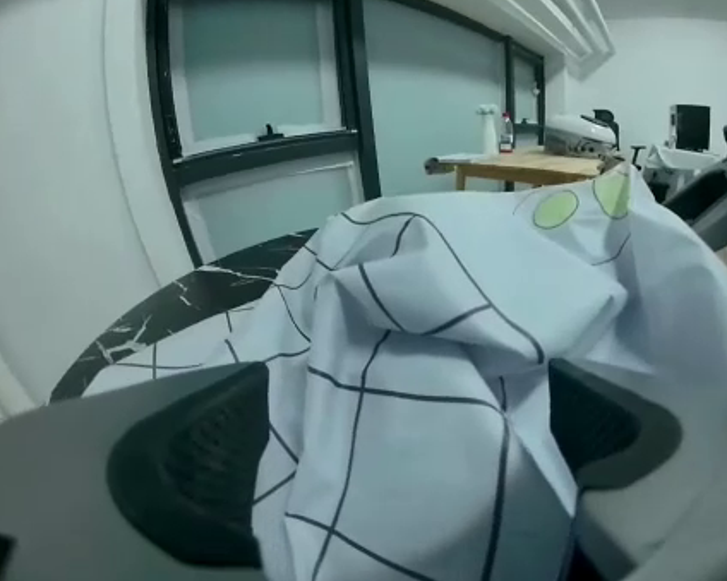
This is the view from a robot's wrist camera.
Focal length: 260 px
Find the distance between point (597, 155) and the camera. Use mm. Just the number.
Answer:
837
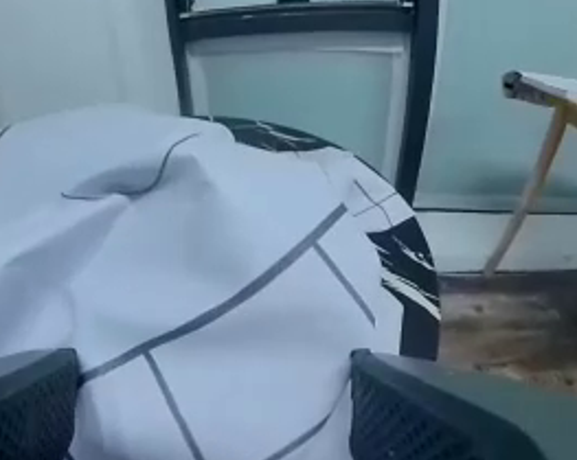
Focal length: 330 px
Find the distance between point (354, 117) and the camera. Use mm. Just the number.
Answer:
1262
